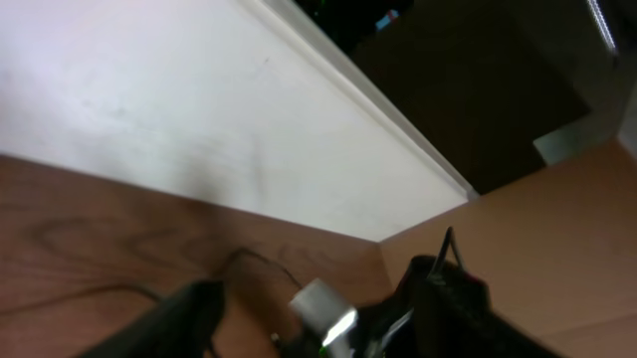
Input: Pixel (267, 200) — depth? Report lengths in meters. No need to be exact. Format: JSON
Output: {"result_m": 0.70}
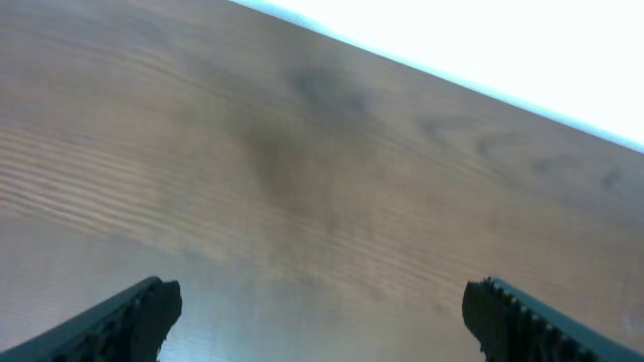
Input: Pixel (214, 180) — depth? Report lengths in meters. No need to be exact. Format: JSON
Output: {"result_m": 0.39}
